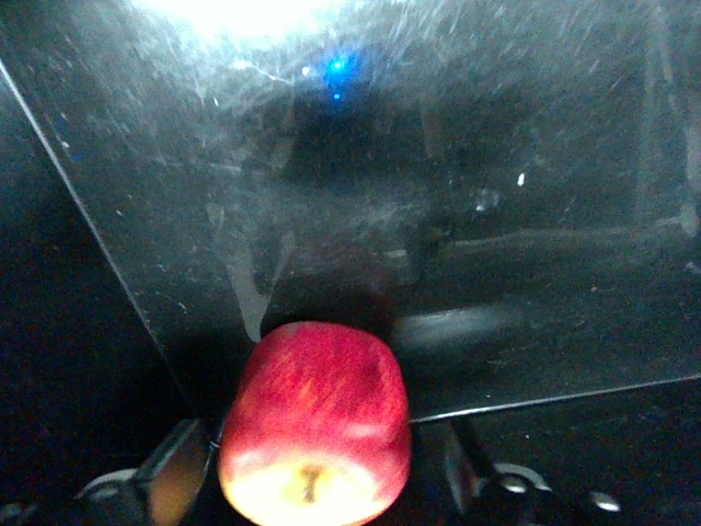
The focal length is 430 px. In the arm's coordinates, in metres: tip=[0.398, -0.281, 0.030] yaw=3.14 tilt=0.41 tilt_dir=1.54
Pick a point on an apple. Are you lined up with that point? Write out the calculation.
Apple: pixel (314, 449)
Going straight down, the gripper lands at: (327, 428)
Gap right in the image ≈ -0.002 m
Gap up in the image ≈ 0.018 m (measured parallel to the ground, though from here the point appears below the landing spot)
Image right, in the arm's axes = (cos(yaw), sin(yaw)) = (cos(3.14), sin(3.14)) = (-1.000, 0.002)
Image up, in the arm's axes = (-sin(yaw), cos(yaw)) = (-0.002, -1.000)
Move = gap right × image right + gap up × image up = -0.002 × (-1.000, 0.002) + 0.018 × (-0.002, -1.000) = (0.002, -0.018) m
Goal = tip + move = (0.398, -0.281) + (0.002, -0.018) = (0.400, -0.299) m
Length of the move = √(0.002² + (-0.018)²) = 0.018 m
Lined up (within 0.02 m)? 0.018 < 0.02, so yes
